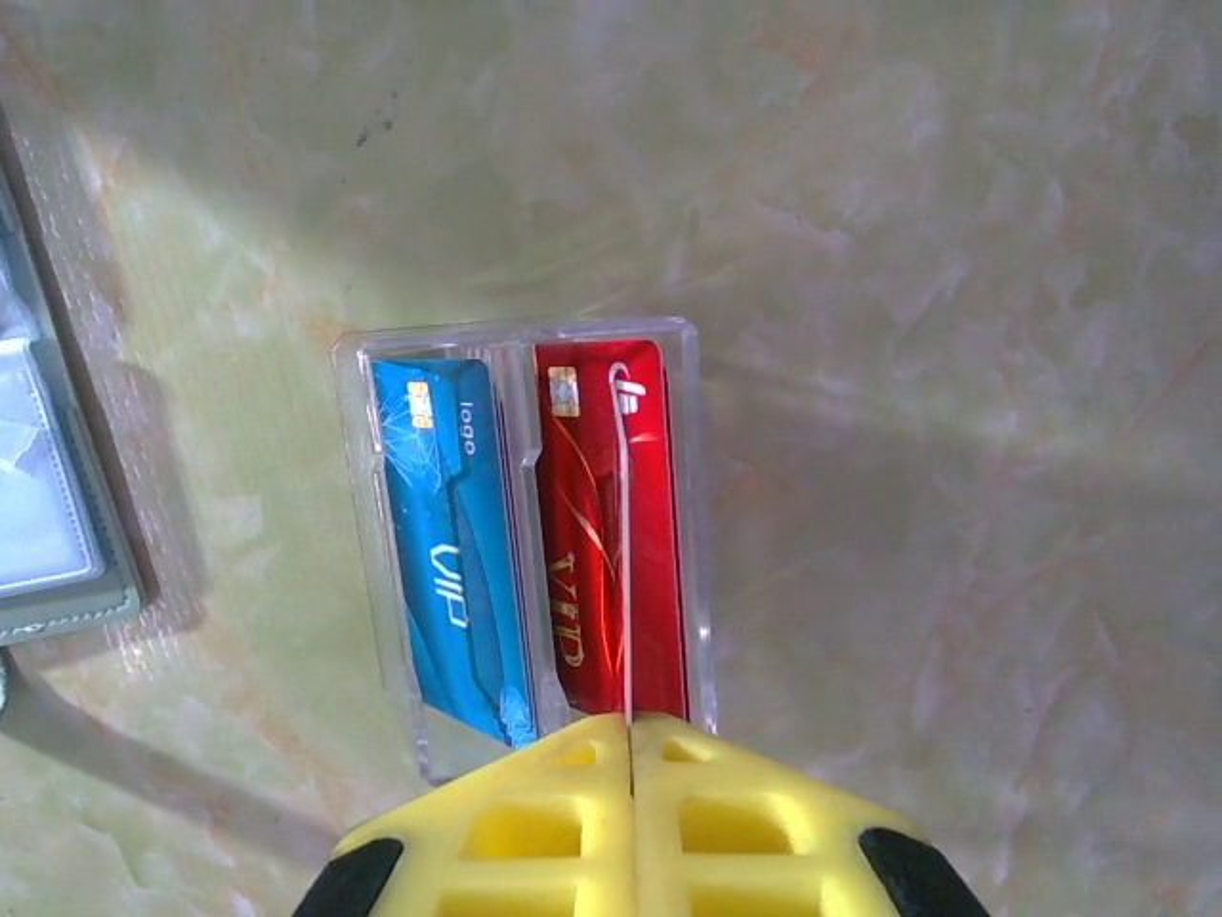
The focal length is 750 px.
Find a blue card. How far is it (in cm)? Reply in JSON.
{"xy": [434, 402], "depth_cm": 16.6}
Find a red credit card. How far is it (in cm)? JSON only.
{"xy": [600, 386], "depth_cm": 15.3}
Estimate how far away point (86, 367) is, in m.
0.190
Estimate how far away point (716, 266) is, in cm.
20.0
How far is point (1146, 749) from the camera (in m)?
0.244
